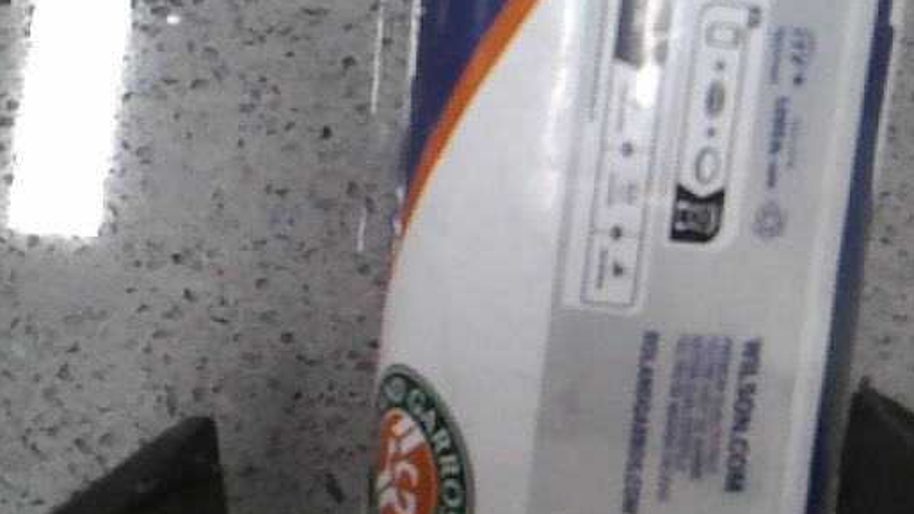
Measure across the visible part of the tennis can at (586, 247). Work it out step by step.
Physical size ~ 5.1 cm
Opposite edges: (400, 229), (858, 275)
Size in the image = sqrt((858 - 400)**2 + (275 - 229)**2) = 460 px
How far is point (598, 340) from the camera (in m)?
0.088
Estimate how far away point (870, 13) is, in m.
0.092
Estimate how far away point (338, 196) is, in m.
0.164
